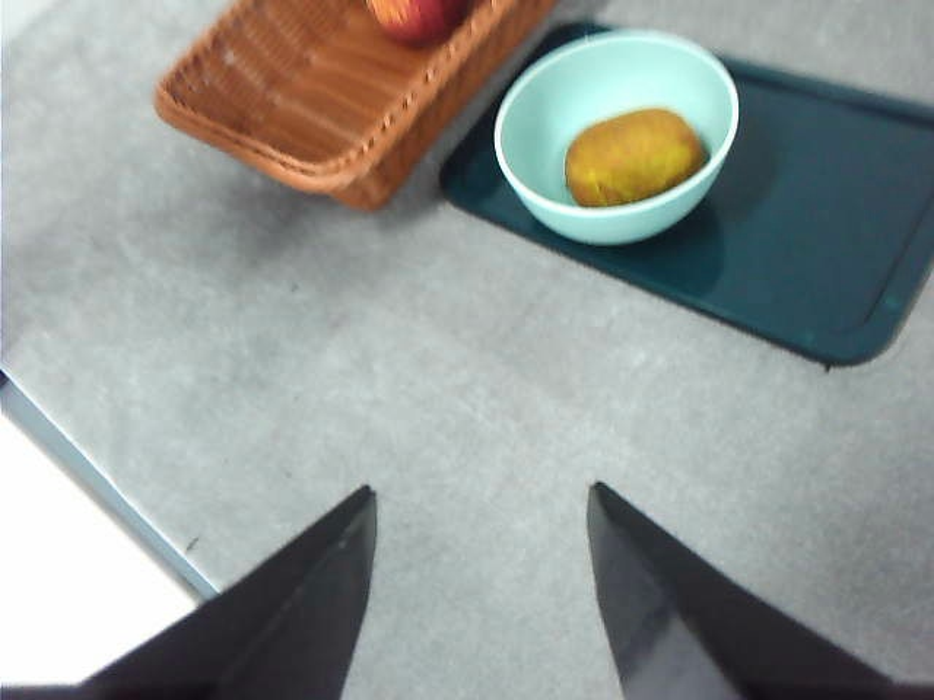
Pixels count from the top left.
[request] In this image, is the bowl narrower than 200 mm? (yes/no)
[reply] Yes
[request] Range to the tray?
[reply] Approx. 335 mm
